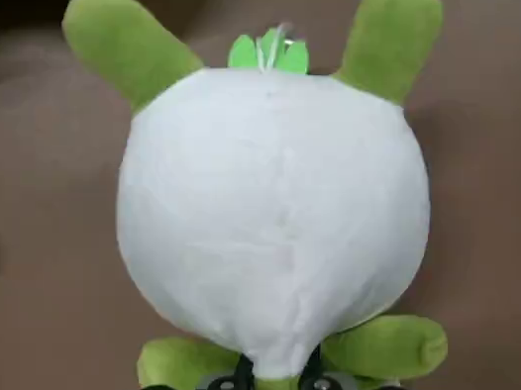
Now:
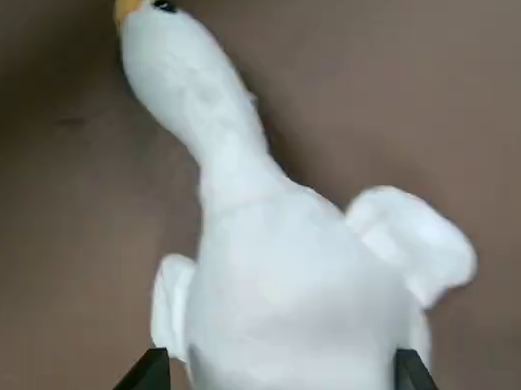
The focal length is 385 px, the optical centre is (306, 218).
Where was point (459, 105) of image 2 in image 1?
[12, 103]
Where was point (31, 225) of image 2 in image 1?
out of view
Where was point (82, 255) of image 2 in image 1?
out of view
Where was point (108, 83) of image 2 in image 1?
out of view
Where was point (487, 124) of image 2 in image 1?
[37, 130]
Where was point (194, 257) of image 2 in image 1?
out of view
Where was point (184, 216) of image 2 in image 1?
out of view
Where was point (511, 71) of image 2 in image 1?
[73, 85]
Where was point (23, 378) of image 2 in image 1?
out of view
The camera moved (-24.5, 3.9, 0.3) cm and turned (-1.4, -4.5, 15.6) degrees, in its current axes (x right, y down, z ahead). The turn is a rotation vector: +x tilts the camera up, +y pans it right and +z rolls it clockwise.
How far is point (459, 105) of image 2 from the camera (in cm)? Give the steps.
In image 1: (12, 103)
Lens distortion: small
Corrected for the turn = (12, 103) rotated by (1.4, 4.5, -15.6) degrees = (36, 175)
Parallax in x = 36 - 459 = -423 px
Pixels from centre = 36 - 306 = -270 px
Depth = (focal length * move right - pixels from centre * move ahead) / parallax = (385 * (-24.5) - (-270) * 0.3) / (-423) = (-9432.5 - (-81)) / (-423) = -9351.5 / (-423) = 22.1 cm
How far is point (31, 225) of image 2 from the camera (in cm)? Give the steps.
In image 1: out of view, so can't triangulate
Depth: about 23.1 cm
